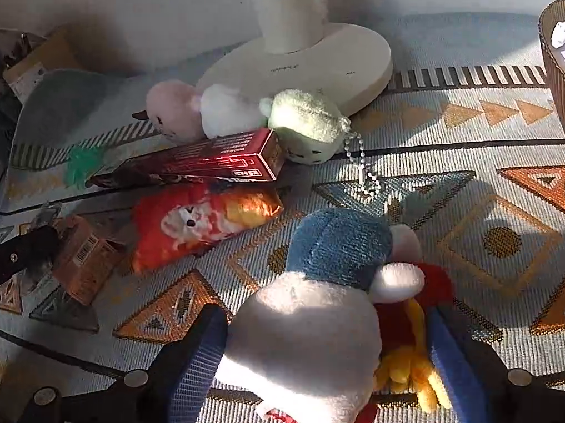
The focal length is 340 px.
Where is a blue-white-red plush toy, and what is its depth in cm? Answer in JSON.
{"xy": [303, 338], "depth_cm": 9.5}
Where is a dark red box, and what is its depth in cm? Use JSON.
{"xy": [247, 155], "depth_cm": 14.2}
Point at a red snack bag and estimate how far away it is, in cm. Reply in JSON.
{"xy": [185, 218], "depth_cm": 15.6}
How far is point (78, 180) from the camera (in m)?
0.236
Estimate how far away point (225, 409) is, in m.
0.120
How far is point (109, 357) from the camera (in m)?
0.142
